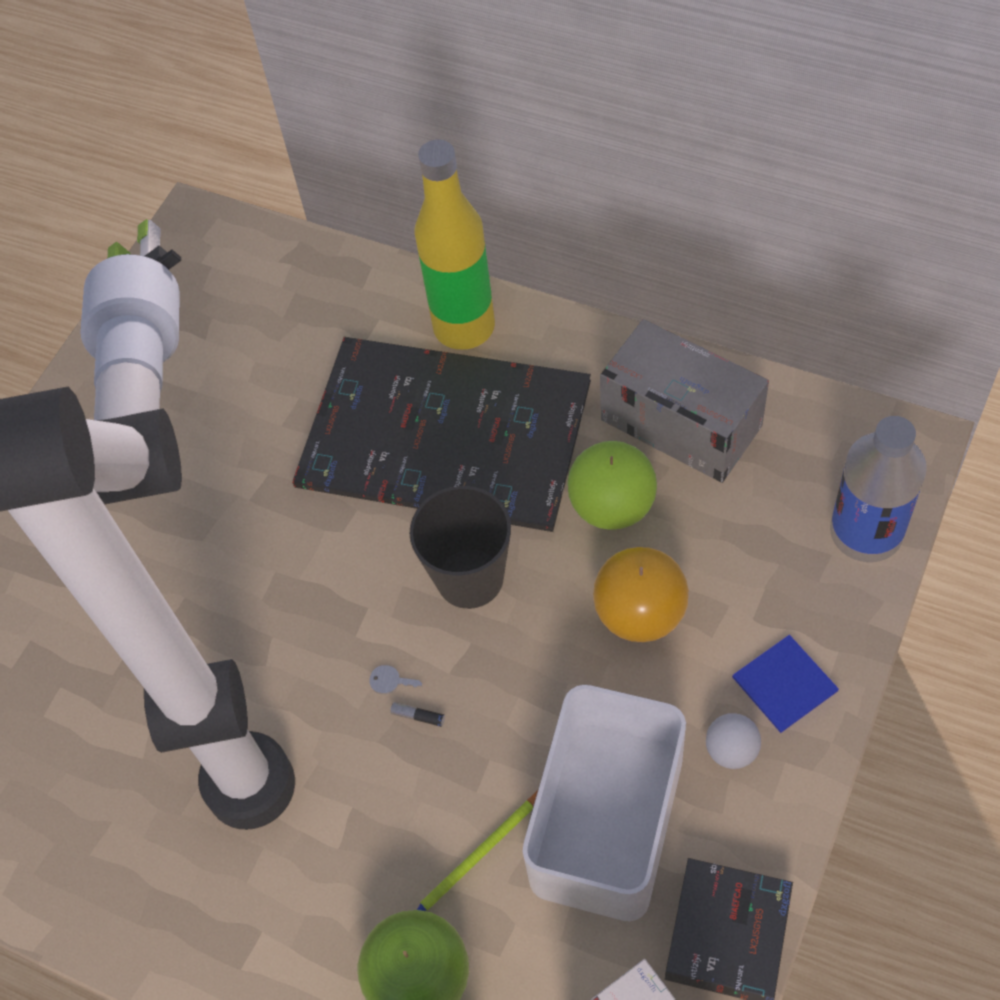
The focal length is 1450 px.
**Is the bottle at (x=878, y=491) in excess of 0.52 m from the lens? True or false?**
True.

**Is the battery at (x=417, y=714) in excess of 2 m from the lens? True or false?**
False.

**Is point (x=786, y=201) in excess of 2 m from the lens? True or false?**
False.

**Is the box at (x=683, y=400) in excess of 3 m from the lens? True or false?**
False.

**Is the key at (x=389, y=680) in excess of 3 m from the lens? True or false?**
False.

